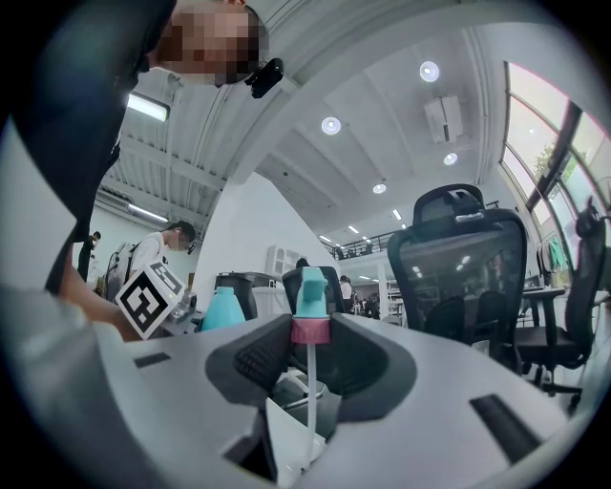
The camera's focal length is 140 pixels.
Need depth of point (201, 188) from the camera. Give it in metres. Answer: Depth: 2.37 metres.
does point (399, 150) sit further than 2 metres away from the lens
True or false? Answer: true
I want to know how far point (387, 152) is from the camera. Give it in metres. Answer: 3.84 metres or so.
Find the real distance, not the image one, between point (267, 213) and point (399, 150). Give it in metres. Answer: 4.44 metres
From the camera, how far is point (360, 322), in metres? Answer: That's 0.09 metres.
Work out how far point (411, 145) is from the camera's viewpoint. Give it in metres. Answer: The camera is 3.45 metres from point (411, 145).
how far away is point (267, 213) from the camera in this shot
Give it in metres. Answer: It's about 3.16 metres away.
